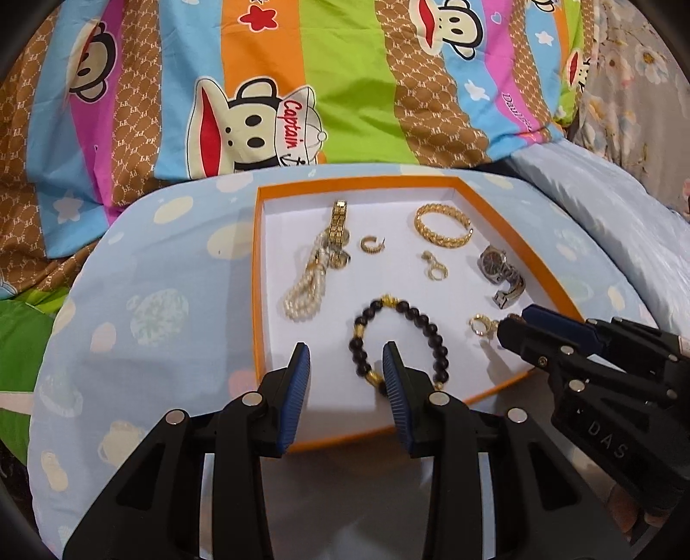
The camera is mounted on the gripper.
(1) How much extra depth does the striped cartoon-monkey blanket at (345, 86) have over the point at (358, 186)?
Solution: The striped cartoon-monkey blanket at (345, 86) is 9.4cm farther back.
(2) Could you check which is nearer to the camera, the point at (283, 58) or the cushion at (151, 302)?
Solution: The cushion at (151, 302) is closest.
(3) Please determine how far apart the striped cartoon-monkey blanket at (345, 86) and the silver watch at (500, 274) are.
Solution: ~36.0cm
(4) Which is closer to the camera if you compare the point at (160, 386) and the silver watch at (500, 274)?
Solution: That's the point at (160, 386).
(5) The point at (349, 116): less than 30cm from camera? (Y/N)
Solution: N
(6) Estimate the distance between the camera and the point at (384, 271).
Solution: Roughly 19.5cm from the viewpoint.
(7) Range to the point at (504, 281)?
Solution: It's about 19.0cm away.
